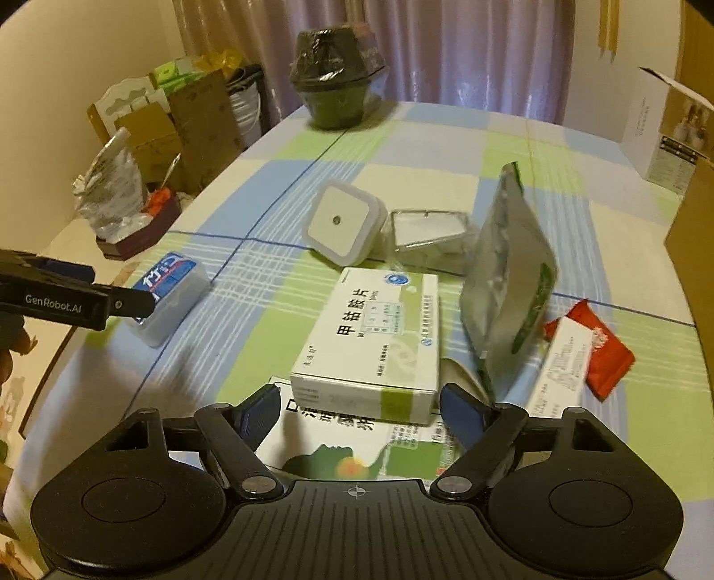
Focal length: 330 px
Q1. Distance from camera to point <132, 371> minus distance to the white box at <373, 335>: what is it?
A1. Along the optical axis, point <132, 371> is offset behind the white box at <373, 335> by 5.5 cm.

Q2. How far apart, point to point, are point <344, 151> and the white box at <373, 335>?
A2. distance from point <344, 151> to the white box at <373, 335> is roughly 34.9 cm

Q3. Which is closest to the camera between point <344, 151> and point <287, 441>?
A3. Of point <344, 151> and point <287, 441>, nearest the camera position is point <287, 441>.

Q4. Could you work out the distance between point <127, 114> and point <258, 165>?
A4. Straight-line distance, point <127, 114> to point <258, 165>: 82.2 cm.

